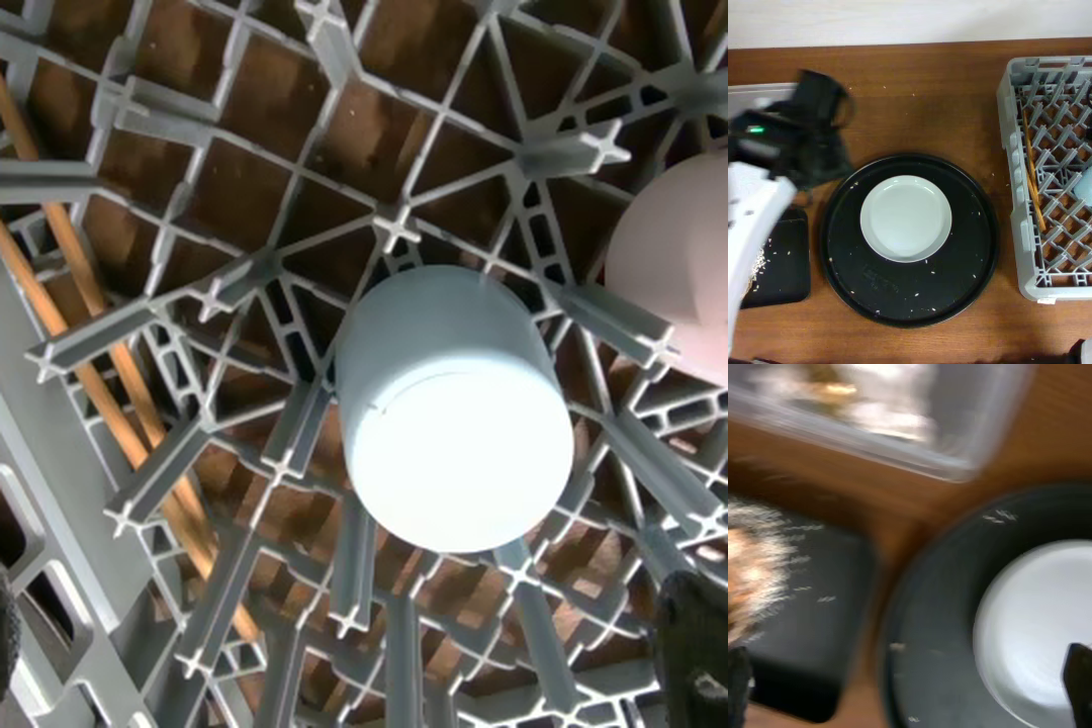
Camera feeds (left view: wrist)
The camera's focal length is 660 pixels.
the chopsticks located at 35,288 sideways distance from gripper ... left 0.114 m
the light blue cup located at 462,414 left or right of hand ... right
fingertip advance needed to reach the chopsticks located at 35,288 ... 0.171 m
